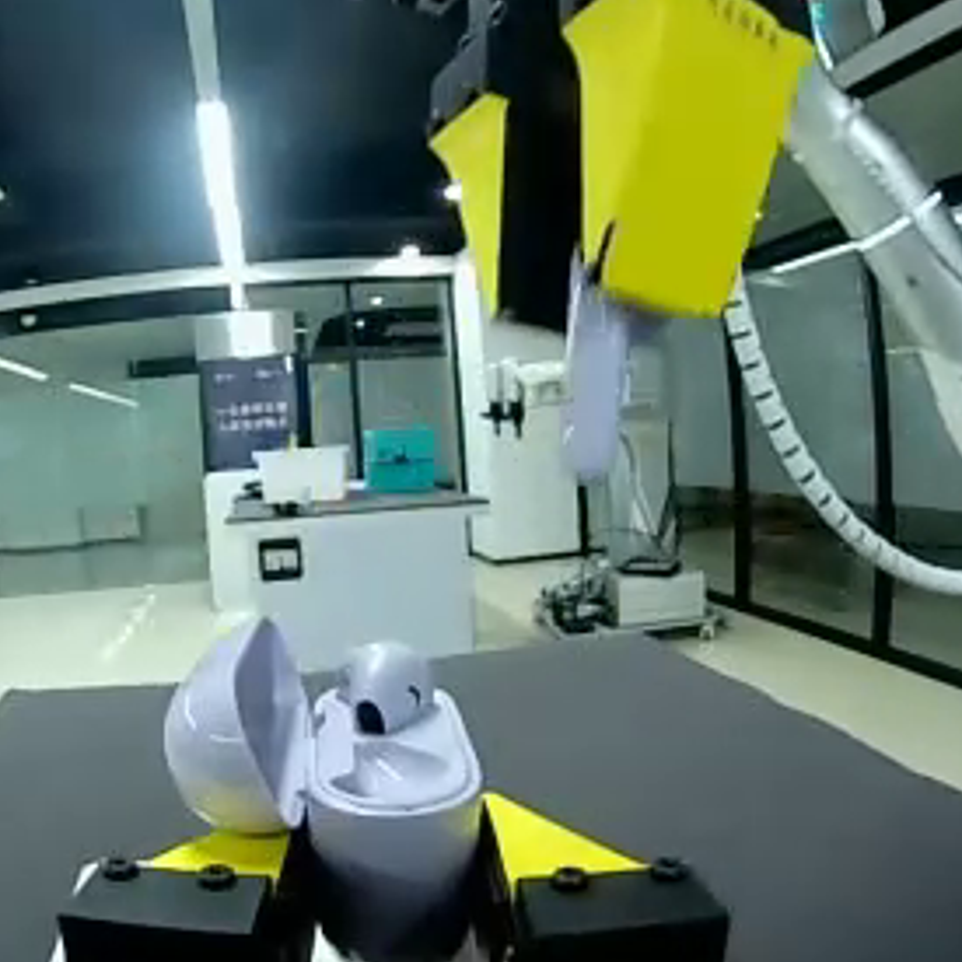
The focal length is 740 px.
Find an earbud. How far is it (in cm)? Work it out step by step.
Location: (386, 680)
Edge pixels: (366, 644), (407, 726)
Span in the image = sqrt((407 - 366)^2 + (726 - 644)^2) = 92 px
True span ≈ 1.4 cm
Distance = focal length * true span / span in the image = 740 * 1.4 / 92 = 11.3 cm
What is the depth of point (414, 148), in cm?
360.4
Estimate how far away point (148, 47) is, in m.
2.363
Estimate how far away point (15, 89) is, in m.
2.391
